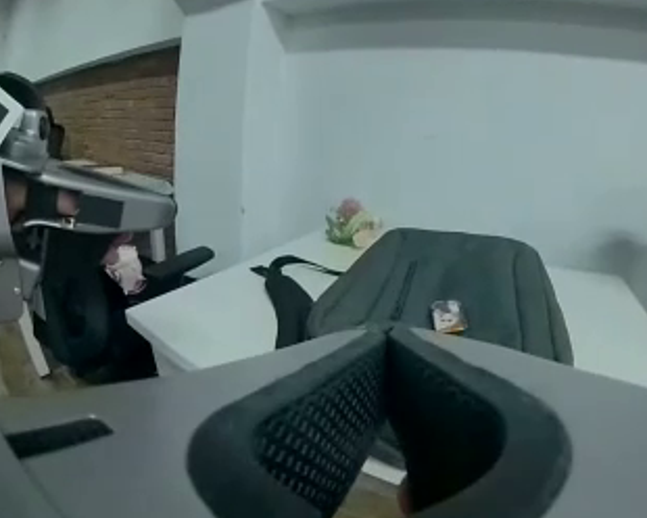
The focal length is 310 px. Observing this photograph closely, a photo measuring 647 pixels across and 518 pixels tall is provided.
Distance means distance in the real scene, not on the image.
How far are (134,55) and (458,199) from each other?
1.87 m

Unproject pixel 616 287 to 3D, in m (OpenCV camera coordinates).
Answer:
(0.627, 0.103, 0.527)

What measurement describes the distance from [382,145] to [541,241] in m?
0.58

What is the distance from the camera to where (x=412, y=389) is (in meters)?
0.10

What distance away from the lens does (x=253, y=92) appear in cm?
97.3

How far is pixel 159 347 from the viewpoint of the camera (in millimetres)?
452

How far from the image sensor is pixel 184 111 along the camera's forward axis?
113.0cm

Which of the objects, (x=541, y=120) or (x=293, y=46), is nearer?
(x=541, y=120)

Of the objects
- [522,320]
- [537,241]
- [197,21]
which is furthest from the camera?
[197,21]

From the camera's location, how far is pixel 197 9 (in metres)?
0.97

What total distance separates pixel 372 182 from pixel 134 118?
1.52 m

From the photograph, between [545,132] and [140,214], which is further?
[545,132]

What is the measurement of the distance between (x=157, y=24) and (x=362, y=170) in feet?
4.06

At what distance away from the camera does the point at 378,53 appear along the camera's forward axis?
0.85m

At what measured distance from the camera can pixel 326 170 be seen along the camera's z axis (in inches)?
42.67

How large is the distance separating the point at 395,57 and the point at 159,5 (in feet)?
4.01

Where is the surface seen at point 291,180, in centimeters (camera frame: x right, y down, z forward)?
(-12.7, -28.7, 117.4)

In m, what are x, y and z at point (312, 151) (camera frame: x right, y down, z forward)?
(-0.049, -0.377, 1.090)

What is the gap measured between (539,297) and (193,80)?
4.197ft

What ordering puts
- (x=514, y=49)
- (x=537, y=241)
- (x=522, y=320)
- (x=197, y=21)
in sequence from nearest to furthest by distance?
(x=522, y=320) → (x=514, y=49) → (x=537, y=241) → (x=197, y=21)

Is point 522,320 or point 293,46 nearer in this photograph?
point 522,320

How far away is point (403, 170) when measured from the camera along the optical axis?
942 millimetres

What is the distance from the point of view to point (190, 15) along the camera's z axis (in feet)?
3.26
